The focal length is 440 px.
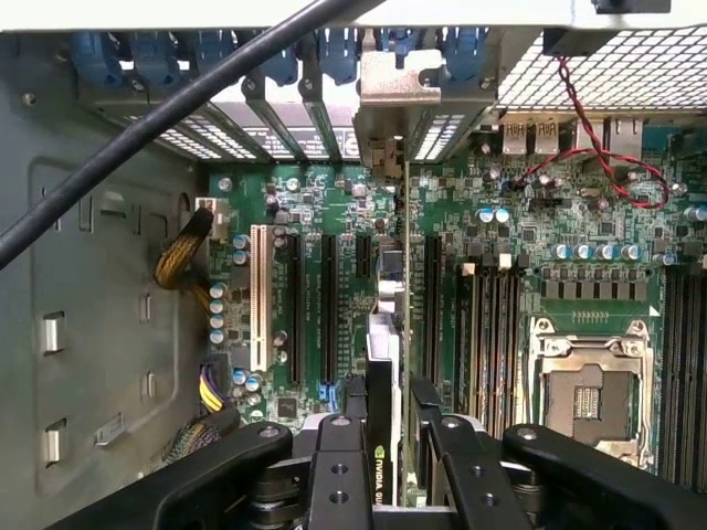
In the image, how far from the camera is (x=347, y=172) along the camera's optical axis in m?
0.259

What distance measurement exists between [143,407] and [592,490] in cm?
19.2

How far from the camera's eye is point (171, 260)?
197mm

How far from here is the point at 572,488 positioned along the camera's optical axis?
0.294 ft

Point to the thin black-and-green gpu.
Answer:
(383,353)

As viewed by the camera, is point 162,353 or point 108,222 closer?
point 108,222

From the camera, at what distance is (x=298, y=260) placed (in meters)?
0.258

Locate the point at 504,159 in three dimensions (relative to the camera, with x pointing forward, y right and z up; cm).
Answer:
(25.4, 8.9, 6.5)

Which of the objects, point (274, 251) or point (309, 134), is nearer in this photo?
point (309, 134)

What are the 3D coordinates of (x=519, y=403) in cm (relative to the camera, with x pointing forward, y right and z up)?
(26.0, 10.0, -8.0)

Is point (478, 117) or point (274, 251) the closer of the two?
point (478, 117)

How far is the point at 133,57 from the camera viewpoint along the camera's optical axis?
0.138 metres

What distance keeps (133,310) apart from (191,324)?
0.062 metres

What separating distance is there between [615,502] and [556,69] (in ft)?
0.508

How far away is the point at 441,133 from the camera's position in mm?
189

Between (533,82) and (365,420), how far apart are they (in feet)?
0.507

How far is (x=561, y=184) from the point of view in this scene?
0.800ft

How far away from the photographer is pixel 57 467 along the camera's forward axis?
14.9cm
